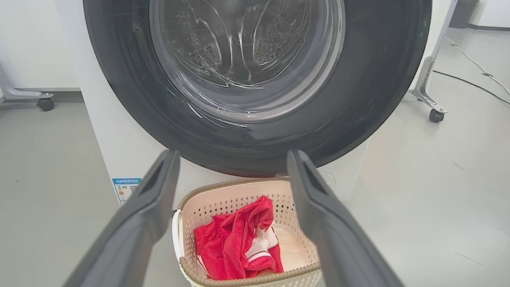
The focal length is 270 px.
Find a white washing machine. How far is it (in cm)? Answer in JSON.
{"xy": [268, 8], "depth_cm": 47.0}
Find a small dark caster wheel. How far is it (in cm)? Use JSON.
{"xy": [436, 116], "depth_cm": 112.4}
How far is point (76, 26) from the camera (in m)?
0.454
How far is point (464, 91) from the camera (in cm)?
140.9
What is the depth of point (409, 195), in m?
0.767
